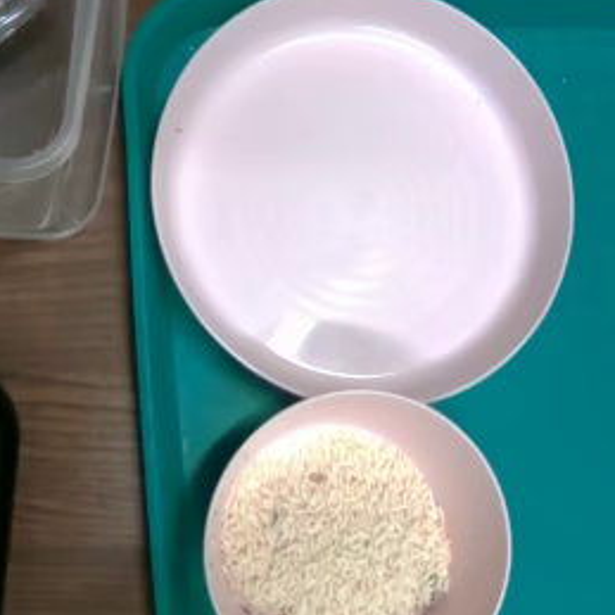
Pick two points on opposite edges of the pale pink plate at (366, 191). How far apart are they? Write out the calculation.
Physical span ≈ 18.6 cm
Edges: (152, 181), (570, 198)
Span in pixels = sqrt((570 - 152)^2 + (198 - 181)^2) = 418 px
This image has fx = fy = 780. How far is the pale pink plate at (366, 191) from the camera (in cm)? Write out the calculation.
Distance = focal length * physical span / span in pixels = 780 * 18.6 / 418 = 34.7 cm
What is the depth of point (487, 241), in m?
0.355
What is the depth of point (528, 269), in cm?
34.9
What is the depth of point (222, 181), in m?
0.337
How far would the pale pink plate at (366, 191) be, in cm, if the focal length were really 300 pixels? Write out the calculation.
Distance = focal length * physical span / span in pixels = 300 * 18.6 / 418 = 13.3 cm
